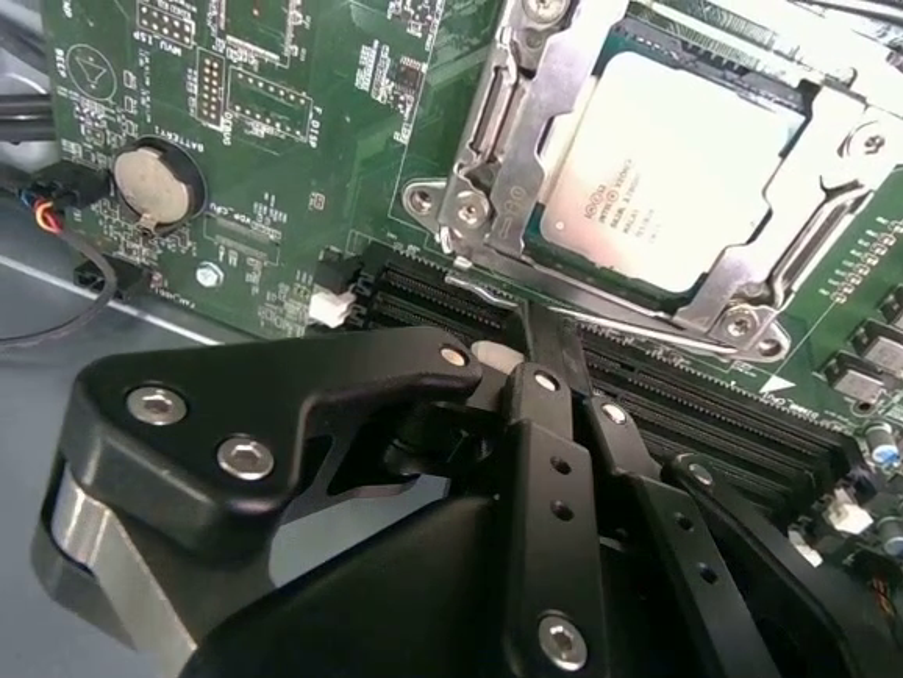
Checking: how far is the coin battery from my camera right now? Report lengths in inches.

6.2

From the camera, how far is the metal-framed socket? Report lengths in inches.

5.5

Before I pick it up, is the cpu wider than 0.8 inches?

yes

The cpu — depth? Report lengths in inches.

5.1

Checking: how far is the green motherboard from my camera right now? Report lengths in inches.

5.6

